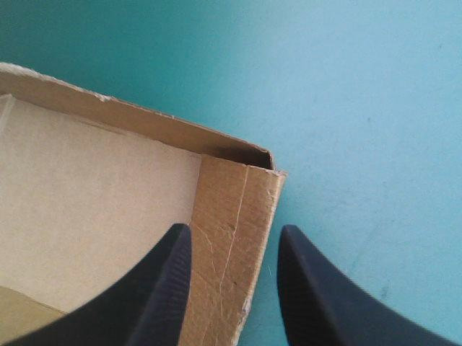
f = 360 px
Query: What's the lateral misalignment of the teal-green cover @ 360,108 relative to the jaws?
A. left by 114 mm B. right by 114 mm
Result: B
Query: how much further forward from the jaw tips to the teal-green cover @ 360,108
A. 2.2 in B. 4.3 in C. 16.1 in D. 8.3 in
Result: D
